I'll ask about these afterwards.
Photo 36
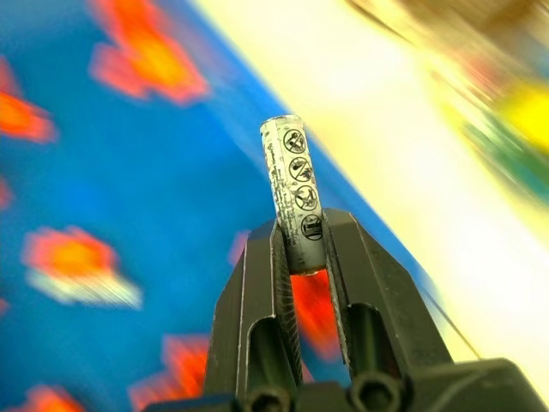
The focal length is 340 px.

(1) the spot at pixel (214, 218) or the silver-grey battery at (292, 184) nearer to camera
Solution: the silver-grey battery at (292, 184)
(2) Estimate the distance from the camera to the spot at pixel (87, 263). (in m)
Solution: 0.195 m
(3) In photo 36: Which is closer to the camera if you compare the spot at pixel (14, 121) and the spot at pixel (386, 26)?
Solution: the spot at pixel (14, 121)
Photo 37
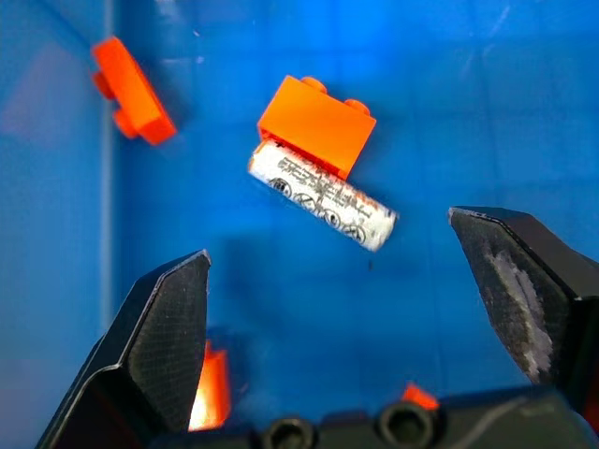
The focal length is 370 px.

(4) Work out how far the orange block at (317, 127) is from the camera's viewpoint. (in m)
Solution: 0.113 m
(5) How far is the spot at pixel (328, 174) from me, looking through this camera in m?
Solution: 0.115 m
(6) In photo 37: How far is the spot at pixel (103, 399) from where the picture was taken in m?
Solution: 0.060 m
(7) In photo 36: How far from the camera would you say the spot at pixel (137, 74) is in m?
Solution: 0.246 m
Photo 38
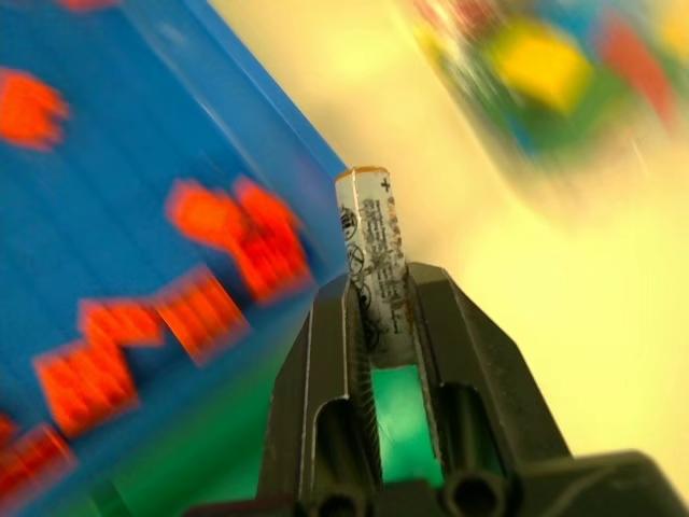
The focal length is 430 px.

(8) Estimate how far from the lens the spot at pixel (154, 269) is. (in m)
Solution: 0.203 m
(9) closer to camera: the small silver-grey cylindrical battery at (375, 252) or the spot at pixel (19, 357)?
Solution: the small silver-grey cylindrical battery at (375, 252)
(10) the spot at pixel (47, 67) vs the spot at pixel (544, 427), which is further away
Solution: the spot at pixel (47, 67)
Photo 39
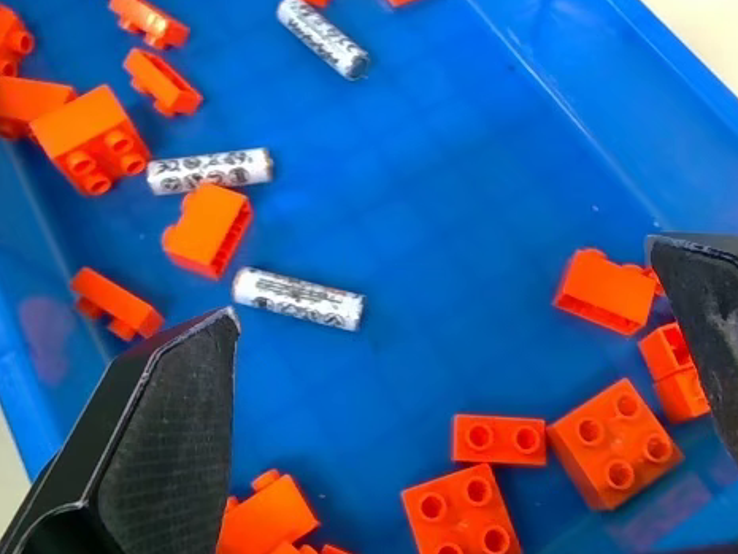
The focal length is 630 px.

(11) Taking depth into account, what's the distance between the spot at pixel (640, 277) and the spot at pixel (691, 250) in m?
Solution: 0.140 m
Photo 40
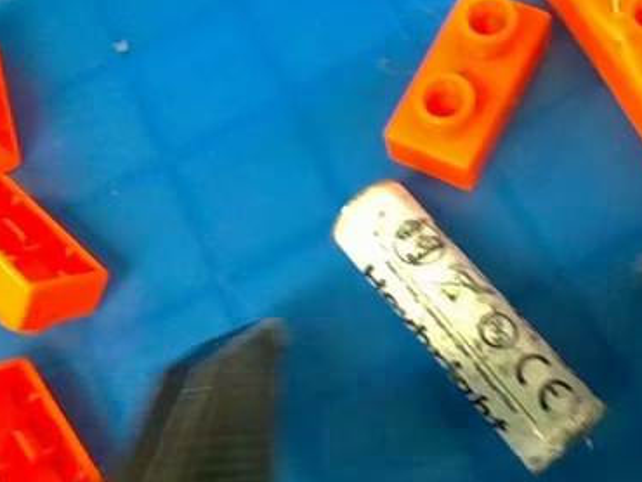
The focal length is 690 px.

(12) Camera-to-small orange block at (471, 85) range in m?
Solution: 0.108 m
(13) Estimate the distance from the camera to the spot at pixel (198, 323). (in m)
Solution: 0.119 m
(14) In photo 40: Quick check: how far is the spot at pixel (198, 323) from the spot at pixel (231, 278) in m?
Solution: 0.010 m
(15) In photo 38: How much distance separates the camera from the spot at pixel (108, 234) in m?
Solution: 0.203 m
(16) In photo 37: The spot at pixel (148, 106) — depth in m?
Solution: 0.113 m
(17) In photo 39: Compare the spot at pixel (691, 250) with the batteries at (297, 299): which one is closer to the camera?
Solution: the spot at pixel (691, 250)
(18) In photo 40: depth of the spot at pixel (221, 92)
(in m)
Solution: 0.133 m
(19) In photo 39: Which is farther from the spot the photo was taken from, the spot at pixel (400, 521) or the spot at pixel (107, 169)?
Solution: the spot at pixel (107, 169)
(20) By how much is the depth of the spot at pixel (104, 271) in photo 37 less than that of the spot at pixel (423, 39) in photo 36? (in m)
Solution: 0.201 m
